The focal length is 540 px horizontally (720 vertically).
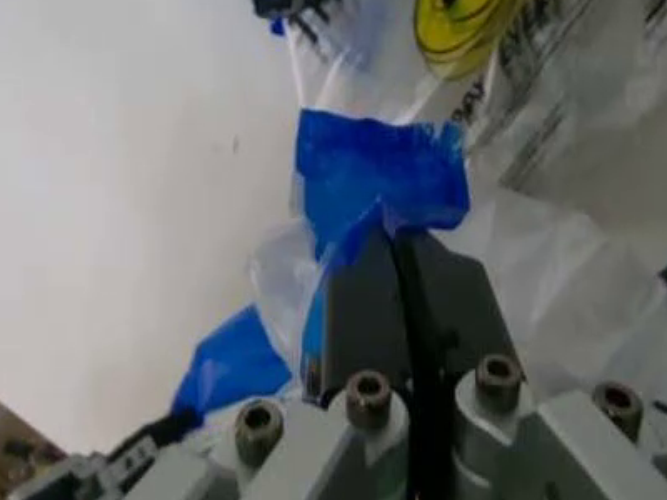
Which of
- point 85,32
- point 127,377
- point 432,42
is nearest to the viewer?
point 432,42

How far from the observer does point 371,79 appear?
1.475ft

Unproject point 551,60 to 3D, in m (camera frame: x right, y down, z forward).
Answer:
(0.173, -0.113, 0.425)

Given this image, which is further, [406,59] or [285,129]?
[285,129]

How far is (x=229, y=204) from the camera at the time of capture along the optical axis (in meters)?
0.600

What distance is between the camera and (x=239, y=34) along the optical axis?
514 millimetres

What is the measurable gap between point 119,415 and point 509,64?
25.33 inches

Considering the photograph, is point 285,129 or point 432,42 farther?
point 285,129

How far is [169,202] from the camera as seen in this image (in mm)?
610

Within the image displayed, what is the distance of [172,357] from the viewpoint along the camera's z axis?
28.25 inches

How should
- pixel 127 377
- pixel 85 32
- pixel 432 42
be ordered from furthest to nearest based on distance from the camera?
pixel 127 377 > pixel 85 32 > pixel 432 42

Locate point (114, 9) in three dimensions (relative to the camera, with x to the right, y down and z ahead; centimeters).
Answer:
(-21.3, -17.5, 52.2)

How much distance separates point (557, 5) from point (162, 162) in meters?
0.406

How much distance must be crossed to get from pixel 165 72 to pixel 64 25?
106mm

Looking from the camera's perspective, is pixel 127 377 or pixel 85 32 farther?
pixel 127 377

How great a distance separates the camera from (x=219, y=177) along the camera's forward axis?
58.6cm

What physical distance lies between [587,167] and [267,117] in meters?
0.299

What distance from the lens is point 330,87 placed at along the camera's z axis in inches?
18.29

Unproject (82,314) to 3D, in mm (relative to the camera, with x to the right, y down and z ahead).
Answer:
(-327, 63, 706)

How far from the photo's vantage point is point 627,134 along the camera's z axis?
1.412ft

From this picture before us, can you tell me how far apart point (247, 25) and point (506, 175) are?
25.9cm

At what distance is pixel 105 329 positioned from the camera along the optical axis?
0.712 m

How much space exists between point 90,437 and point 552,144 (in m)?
0.714
